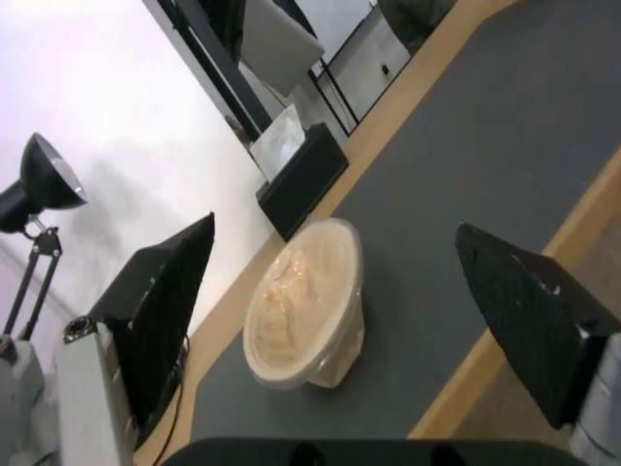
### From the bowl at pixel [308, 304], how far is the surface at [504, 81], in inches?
13.4 inches

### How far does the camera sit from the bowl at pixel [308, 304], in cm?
39.0 centimeters

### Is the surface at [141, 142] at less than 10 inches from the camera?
Nope

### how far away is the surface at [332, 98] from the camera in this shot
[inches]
114.0 inches

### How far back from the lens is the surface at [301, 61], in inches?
74.2 inches

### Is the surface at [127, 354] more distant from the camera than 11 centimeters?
Nope

